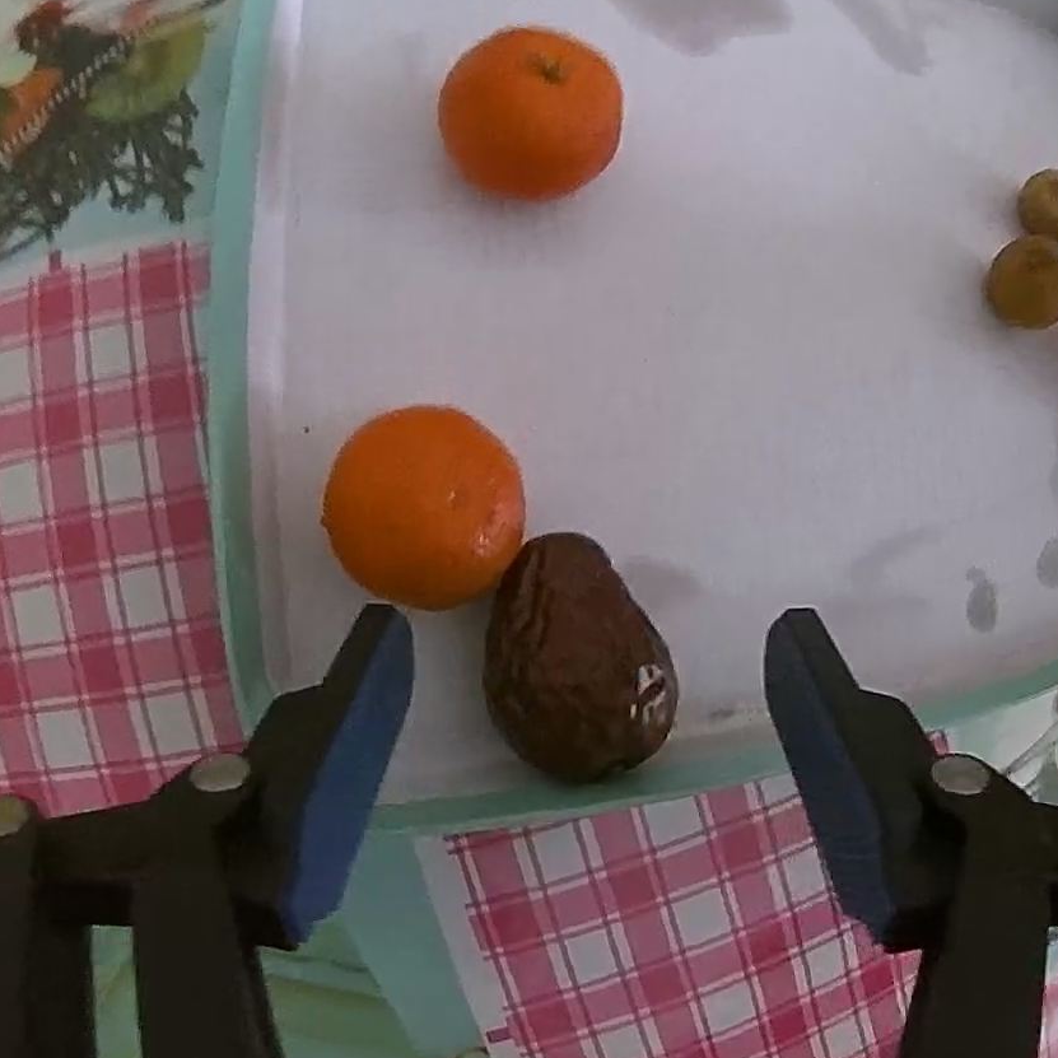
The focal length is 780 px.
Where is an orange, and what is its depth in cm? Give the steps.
Location: (423, 509)
Endpoints: (423, 406), (423, 609)
Apparent span = 609 - 406 = 203 px
Actual span ≈ 3.5 cm
Depth = focal length × actual span / apparent span = 780 × 3.5 / 203 = 13.4 cm
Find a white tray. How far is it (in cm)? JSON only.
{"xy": [741, 366], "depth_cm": 17.8}
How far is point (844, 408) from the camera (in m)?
0.182
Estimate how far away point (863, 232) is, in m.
0.196
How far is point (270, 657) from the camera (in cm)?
13.6
